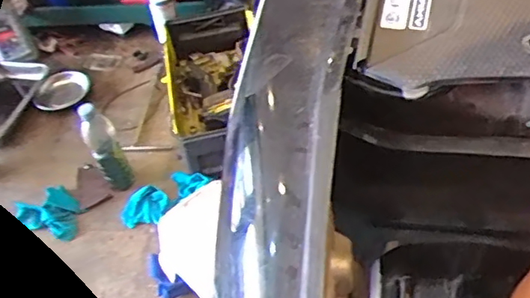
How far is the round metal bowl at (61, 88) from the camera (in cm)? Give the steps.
Edges: (32, 102), (90, 79)
True size ≈ 18.7 cm
Size in the image = √((90 − 32)² + (102 − 79)²) = 62 px
Focal length ≈ 550 px
Depth = focal length × true size ÷ size in the image = 550 × 18.7 ÷ 62 = 165.9 cm
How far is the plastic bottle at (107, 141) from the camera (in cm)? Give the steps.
Edges: (86, 102), (122, 190)
True size ≈ 21.8 cm
Size in the image = √((122 − 86)² + (190 − 102)²) = 95 px
Depth = focal length × true size ÷ size in the image = 550 × 21.8 ÷ 95 = 126.2 cm
